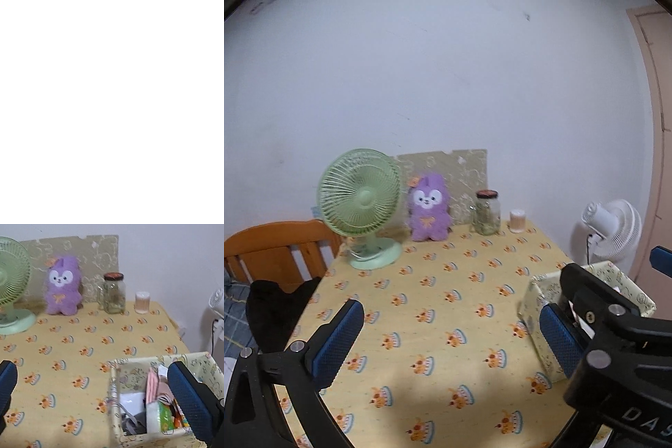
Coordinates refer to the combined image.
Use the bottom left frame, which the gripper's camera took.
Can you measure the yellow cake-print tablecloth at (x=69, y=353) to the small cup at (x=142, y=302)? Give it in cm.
My estimate is 33.9 centimetres.
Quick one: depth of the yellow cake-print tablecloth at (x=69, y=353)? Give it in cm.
It's 50.6 centimetres away.
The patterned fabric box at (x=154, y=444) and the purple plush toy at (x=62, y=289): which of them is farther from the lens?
Farther: the purple plush toy
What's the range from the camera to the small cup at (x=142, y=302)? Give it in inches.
Roughly 26.9 inches from the viewpoint.
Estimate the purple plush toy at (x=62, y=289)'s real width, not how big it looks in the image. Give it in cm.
About 12.6 centimetres across.
